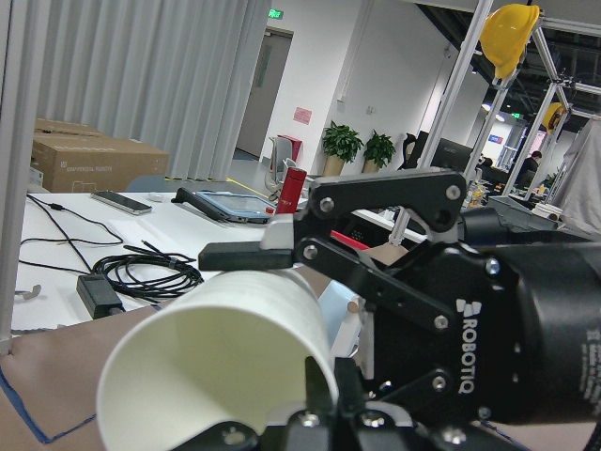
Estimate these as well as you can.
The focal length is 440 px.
Where's the white cup @ (218, 357) relative to the claw, left or right? Tell me briefly.
Answer: With the gripper as reference, the white cup @ (218, 357) sits to the left.
Given the gripper's current pointing direction, how far ahead of the fingertips is the white cup @ (218, 357) (inches)? Tell me briefly.
Answer: Along the gripper's pointing direction, the white cup @ (218, 357) lies ahead of the fingertips by 1.4in.
